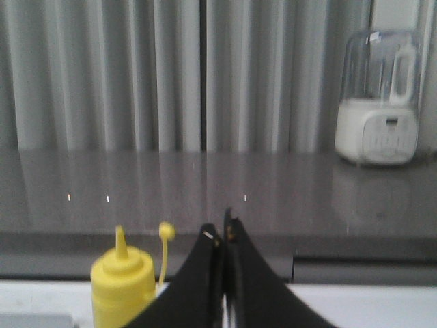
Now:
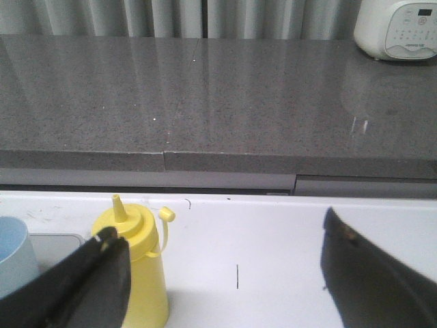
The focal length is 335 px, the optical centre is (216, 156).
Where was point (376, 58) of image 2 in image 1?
[358, 164]
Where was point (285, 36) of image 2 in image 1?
[275, 149]
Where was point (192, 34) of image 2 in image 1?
[192, 148]
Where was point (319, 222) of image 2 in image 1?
[321, 307]
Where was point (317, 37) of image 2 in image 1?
[303, 150]
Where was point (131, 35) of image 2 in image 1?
[137, 150]
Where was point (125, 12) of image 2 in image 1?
[133, 131]
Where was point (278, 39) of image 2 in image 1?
[269, 151]
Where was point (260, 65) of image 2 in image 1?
[253, 169]
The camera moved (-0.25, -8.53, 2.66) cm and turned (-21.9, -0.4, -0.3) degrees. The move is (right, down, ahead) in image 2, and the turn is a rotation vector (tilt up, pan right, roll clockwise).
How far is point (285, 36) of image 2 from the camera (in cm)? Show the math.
Match in image 1: (275, 149)
Lens distortion: small
With the camera's turn undone = (275, 149) rotated by (21.9, 0.4, 0.3) degrees = (283, 13)
Parallax in y = 13 - 36 = -23 px
Pixels from centre = 13 - 156 = -143 px
Depth = (focal length · move down - pixels from centre · move ahead) / parallax = (335 · (-8.53) - (-143) · 2.66) / (-23) = (-2857.55 - (-380.38)) / (-23) = -2477.17 / (-23) = 107.7 cm
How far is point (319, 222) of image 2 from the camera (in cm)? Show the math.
Match in image 1: (321, 307)
Lens distortion: small
With the camera's turn undone = (321, 307) rotated by (21.9, 0.4, 0.3) degrees = (314, 170)
Parallax in y = 170 - 222 = -52 px
Pixels from centre = 170 - 156 = 14 px
Depth = (focal length · move down - pixels from centre · move ahead) / parallax = (335 · (-8.53) - 14 · 2.66) / (-52) = (-2857.55 - 37.24) / (-52) = -2894.79 / (-52) = 55.7 cm
